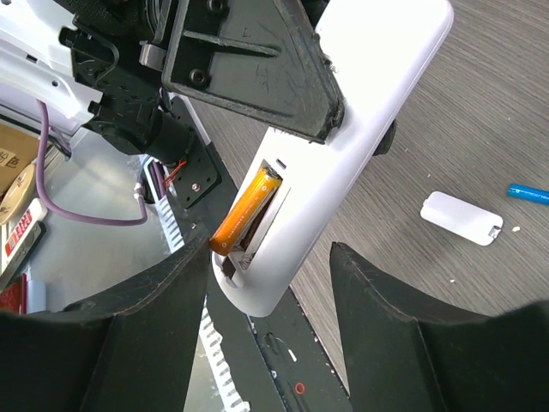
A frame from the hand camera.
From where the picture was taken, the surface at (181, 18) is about 14 cm away.
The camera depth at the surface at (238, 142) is 45 cm.
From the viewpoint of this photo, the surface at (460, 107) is 30 cm away.
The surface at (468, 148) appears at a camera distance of 29 cm.
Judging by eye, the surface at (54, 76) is 32 cm from the camera.
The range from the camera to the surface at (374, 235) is 31 cm.
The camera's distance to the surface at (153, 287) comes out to 9 cm.
